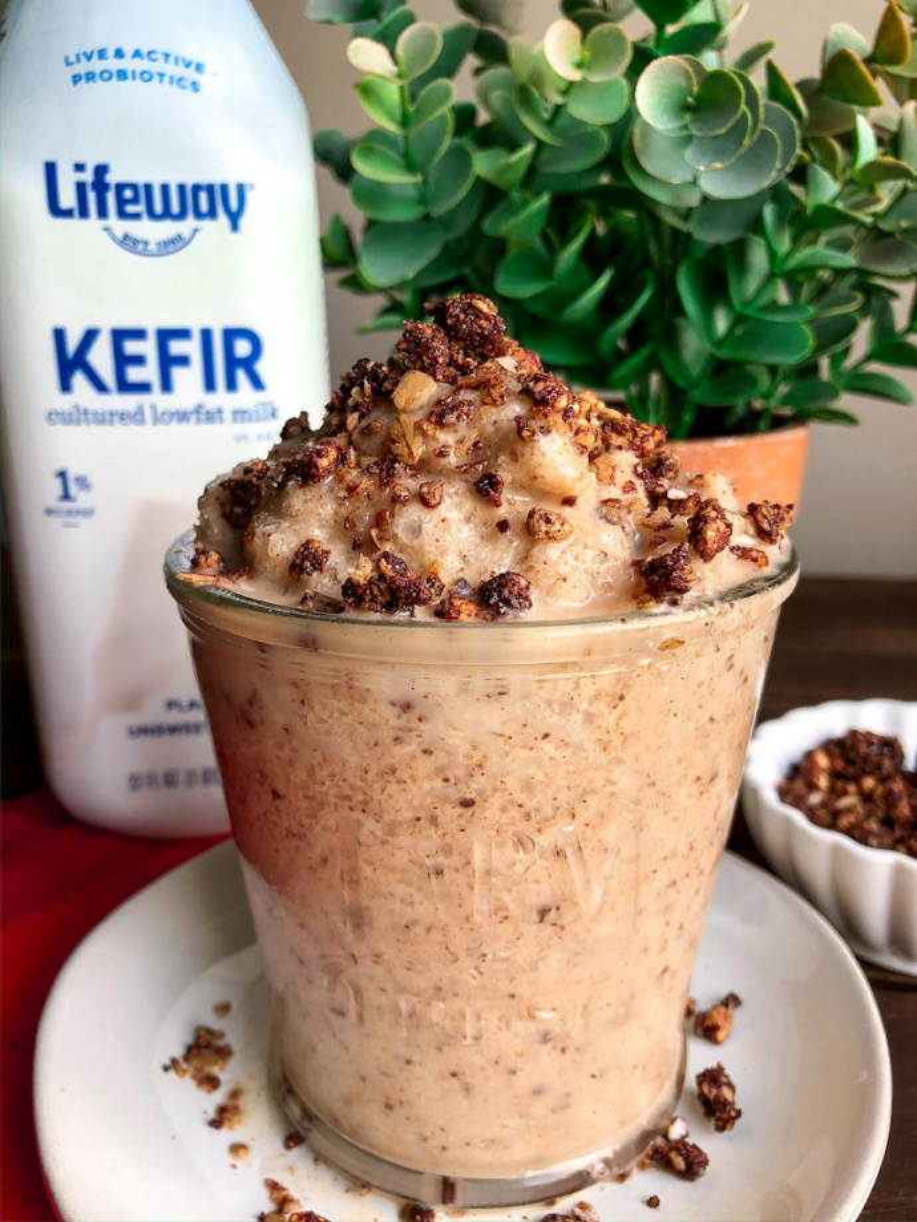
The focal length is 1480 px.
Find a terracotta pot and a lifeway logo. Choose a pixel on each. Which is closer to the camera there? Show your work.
Terracotta pot: pixel (752, 462), depth: about 35.9 cm
Lifeway logo: pixel (141, 206), depth: about 32.1 cm
Compare the depths: 32.1 < 35.9
Closer: lifeway logo
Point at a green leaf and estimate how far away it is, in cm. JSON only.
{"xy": [767, 343], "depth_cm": 34.1}
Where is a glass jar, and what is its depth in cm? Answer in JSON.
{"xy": [481, 869], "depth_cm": 23.3}
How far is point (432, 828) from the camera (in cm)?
23.2
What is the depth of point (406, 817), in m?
0.23
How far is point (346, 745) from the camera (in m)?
0.23
